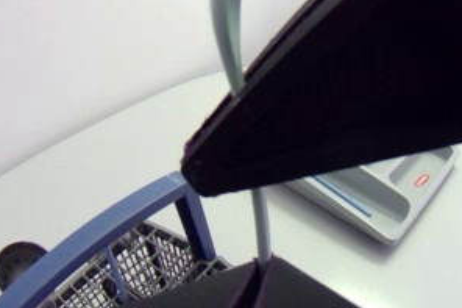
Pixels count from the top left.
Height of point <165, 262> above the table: 12cm
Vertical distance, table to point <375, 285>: 0cm
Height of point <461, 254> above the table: 0cm
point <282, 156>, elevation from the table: 30cm
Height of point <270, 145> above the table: 30cm
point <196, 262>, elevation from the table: 12cm
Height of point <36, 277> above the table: 22cm
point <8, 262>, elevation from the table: 21cm
